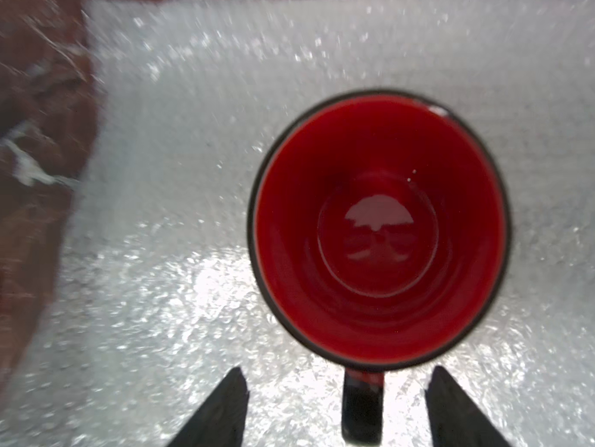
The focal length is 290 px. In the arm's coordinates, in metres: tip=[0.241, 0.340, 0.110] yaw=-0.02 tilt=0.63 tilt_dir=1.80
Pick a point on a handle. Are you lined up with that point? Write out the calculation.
Handle: pixel (361, 409)
Going straight down, the gripper lands at: (341, 371)
Offset right in the image ≈ 0.006 m
Offset up in the image ≈ -0.012 m
Image right, in the arm's axes = (cos(yaw), sin(yaw)) = (cos(-0.02), sin(-0.02)) = (1.000, -0.020)
Image up, in the arm's axes = (-sin(yaw), cos(yaw)) = (0.020, 1.000)
Move = offset right · image right + offset up · image up = 0.006 · (1.000, -0.020) + (-0.012) · (0.020, 1.000) = (0.006, -0.012) m
Goal = tip + move = (0.241, 0.340) + (0.006, -0.012) = (0.247, 0.328) m
Distance to move = √(0.006² + (-0.012)²) = 0.013 m
Lined up (within 0.02 m)? 0.013 < 0.02, so yes
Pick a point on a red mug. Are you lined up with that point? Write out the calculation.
Red mug: pixel (379, 229)
Going straight down, the gripper lands at: (341, 371)
Offset right in the image ≈ 0.012 m
Offset up in the image ≈ 0.053 m
Image right, in the arm's axes = (cos(yaw), sin(yaw)) = (cos(-0.02), sin(-0.02)) = (1.000, -0.020)
Image up, in the arm's axes = (-sin(yaw), cos(yaw)) = (0.020, 1.000)
Move = offset right · image right + offset up · image up = 0.012 · (1.000, -0.020) + 0.053 · (0.020, 1.000) = (0.013, 0.053) m
Goal = tip + move = (0.241, 0.340) + (0.013, 0.053) = (0.254, 0.393) m
Distance to move = √(0.013² + 0.053²) = 0.055 m
Lined up (within 0.02 m)? 0.055 ≥ 0.02, so no
